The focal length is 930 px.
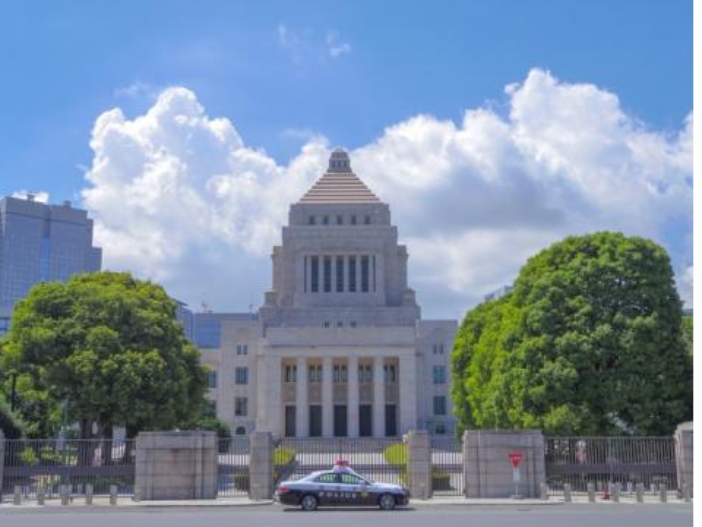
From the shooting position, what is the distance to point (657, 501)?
2920cm

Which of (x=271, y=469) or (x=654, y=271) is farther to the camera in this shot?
(x=654, y=271)

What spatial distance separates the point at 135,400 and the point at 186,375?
334 cm

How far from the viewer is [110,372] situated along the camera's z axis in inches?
1550

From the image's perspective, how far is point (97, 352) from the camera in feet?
131

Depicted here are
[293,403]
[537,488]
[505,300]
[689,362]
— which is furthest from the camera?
[293,403]

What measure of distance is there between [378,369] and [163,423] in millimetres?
37221

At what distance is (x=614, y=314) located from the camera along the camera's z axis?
36003mm

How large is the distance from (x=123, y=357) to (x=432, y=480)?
15.2m

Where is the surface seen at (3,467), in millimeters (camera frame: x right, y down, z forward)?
(-11531, 6774, 30893)

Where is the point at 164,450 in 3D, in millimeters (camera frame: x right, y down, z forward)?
(-6019, 6019, 30085)

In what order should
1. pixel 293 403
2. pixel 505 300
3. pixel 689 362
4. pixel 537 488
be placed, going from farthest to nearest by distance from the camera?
1. pixel 293 403
2. pixel 505 300
3. pixel 689 362
4. pixel 537 488

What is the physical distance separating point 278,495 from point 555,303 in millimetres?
14912

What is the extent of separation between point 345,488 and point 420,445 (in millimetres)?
4353

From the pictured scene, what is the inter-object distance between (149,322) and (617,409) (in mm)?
20654

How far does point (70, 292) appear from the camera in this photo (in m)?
42.2

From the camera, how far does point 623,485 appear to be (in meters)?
31.9

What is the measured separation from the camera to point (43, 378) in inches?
1560

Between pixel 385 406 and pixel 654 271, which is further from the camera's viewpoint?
pixel 385 406

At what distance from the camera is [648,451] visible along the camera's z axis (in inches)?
1241

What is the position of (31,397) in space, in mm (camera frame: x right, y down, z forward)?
(-14673, 6145, 42739)

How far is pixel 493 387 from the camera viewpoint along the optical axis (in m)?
39.2

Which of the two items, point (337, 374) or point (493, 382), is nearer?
point (493, 382)
